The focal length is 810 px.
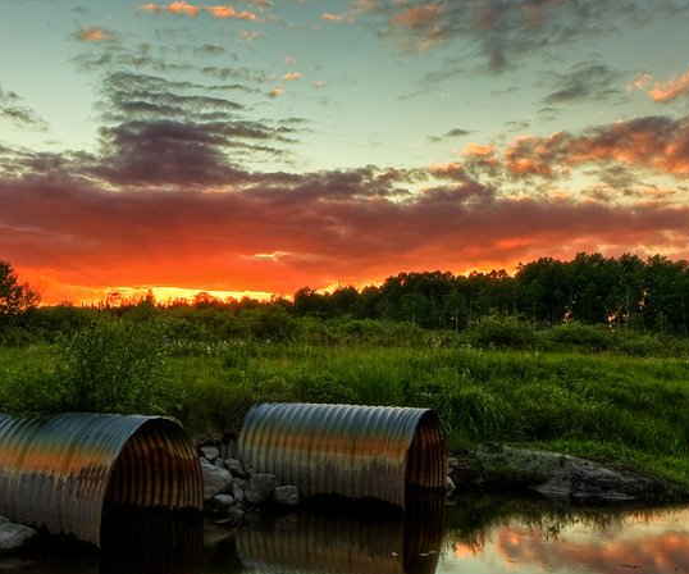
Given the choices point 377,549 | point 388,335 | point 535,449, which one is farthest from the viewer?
point 388,335

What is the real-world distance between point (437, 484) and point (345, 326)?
26492 mm

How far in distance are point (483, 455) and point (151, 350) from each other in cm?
861

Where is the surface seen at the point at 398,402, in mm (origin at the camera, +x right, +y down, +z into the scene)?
(1382, 3031, 20981)

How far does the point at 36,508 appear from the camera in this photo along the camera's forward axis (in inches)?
441

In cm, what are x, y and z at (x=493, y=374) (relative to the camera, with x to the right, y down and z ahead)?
(453, 274, 2525)

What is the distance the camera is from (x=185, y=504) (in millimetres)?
13576

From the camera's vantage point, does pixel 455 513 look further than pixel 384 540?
Yes

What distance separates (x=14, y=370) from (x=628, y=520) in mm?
12875

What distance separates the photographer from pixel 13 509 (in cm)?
1139

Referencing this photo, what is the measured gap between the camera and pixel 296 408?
1622 centimetres

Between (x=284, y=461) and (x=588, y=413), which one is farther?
(x=588, y=413)

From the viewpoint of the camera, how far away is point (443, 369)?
23.9 meters

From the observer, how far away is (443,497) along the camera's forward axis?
17.0 metres

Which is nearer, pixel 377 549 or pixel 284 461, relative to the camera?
pixel 377 549

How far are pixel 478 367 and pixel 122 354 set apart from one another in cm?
1421

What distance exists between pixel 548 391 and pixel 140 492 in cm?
1349

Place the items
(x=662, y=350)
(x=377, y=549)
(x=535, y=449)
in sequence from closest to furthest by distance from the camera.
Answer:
(x=377, y=549)
(x=535, y=449)
(x=662, y=350)

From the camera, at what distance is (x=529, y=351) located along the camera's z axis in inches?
1389

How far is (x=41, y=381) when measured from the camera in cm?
1250

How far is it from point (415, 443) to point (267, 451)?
334 cm

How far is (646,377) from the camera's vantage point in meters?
28.8

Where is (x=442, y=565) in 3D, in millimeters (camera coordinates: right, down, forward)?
(1439, 4138, 11917)
